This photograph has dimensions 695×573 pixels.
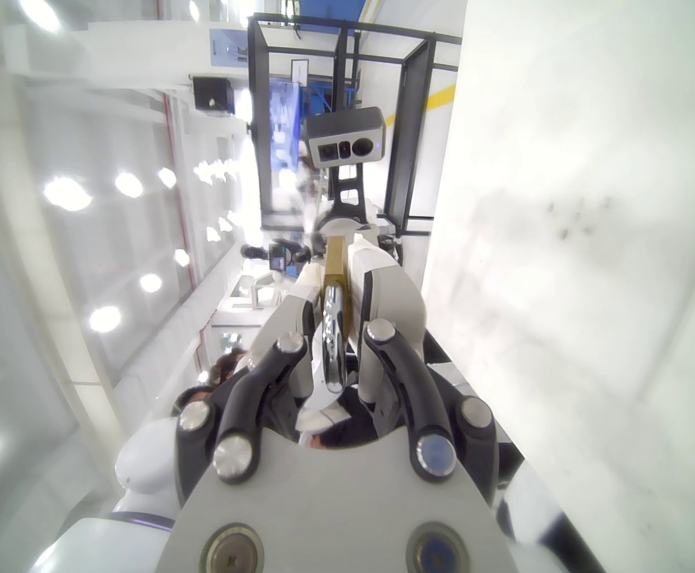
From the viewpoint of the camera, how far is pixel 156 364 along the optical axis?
14.422 feet

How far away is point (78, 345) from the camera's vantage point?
10.709 ft

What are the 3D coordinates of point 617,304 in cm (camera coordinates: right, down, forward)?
(21.6, 1.5, 20.4)

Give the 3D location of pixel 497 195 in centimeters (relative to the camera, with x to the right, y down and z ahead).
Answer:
(19.7, -11.8, 34.2)

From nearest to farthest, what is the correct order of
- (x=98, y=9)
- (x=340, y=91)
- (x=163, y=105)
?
(x=340, y=91) < (x=98, y=9) < (x=163, y=105)

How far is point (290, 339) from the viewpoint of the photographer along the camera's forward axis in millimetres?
91

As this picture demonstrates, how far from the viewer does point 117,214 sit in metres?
3.718

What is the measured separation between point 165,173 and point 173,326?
2.694m

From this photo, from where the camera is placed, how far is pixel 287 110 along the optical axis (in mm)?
3919

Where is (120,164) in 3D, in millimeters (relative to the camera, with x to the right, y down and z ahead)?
(-3253, -1740, 3613)

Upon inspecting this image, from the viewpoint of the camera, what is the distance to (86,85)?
2.782 m

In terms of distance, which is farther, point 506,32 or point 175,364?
point 175,364

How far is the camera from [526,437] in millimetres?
299

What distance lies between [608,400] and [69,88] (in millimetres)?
4936

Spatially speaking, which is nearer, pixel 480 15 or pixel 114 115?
pixel 480 15

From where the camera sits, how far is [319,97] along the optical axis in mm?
3891

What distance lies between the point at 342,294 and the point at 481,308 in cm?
32.8

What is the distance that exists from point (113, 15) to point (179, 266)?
3738 millimetres

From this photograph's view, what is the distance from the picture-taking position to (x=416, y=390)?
0.240 ft

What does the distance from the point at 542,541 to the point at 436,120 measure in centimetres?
196.5

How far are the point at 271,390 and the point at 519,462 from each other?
934 mm

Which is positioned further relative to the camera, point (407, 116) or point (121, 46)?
point (121, 46)

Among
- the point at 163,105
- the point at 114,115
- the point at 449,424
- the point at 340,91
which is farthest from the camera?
the point at 163,105
